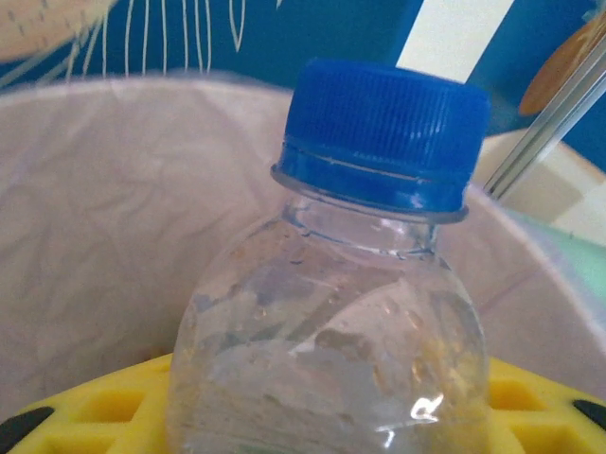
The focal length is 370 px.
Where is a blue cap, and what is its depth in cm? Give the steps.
Pixel: (383, 132)
Opposite edges: (367, 205), (399, 68)
Size in pixels = sqrt((399 - 367)^2 + (205 - 68)^2) = 141 px
True size ≈ 2.4 cm
Distance from the camera = focal length * true size / size in pixels = 370 * 2.4 / 141 = 6.3 cm
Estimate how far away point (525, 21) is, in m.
0.392
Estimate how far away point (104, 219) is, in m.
0.202
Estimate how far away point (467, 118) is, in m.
0.064
